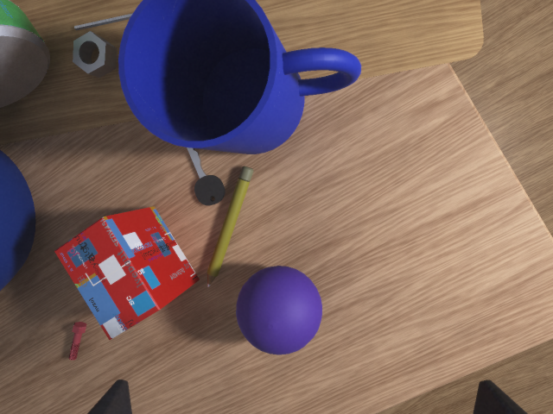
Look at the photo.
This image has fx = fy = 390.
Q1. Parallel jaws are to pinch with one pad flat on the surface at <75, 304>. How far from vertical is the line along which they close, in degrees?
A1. 0

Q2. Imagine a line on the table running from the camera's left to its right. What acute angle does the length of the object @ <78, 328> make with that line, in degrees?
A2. 73

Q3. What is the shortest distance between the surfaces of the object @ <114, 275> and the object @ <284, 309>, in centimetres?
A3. 3.8

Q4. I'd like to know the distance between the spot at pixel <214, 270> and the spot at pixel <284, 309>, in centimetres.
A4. 7.5

